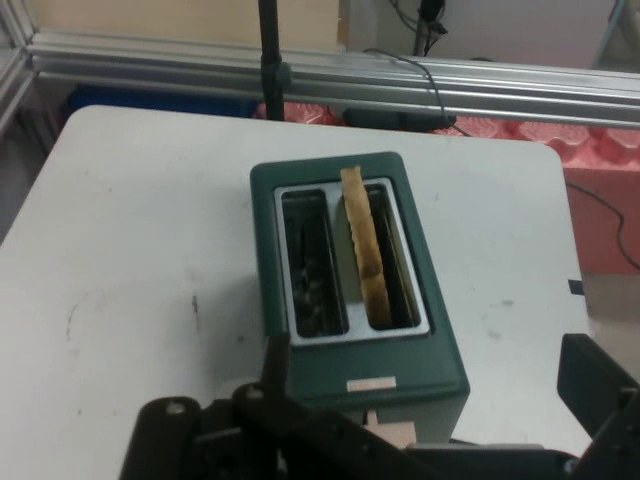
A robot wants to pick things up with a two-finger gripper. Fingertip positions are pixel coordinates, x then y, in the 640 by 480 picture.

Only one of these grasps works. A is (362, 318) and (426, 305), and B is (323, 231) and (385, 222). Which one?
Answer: B

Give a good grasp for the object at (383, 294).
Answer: [[329, 237], [382, 229]]

